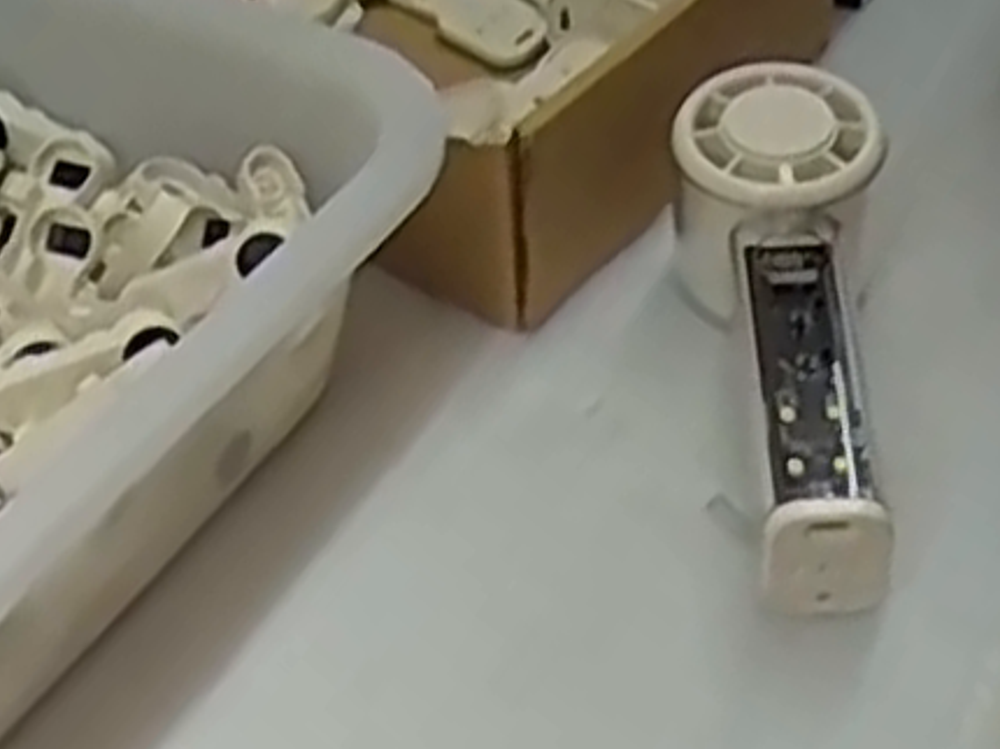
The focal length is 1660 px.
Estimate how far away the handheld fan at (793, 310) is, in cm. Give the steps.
Opposite edges: (776, 60), (786, 616)
Actual size ≈ 14.5 cm
Size in the image = √((786 − 776)² + (616 − 60)²) = 556 px
Depth = focal length × actual size ÷ size in the image = 1660 × 14.5 ÷ 556 = 43.3 cm
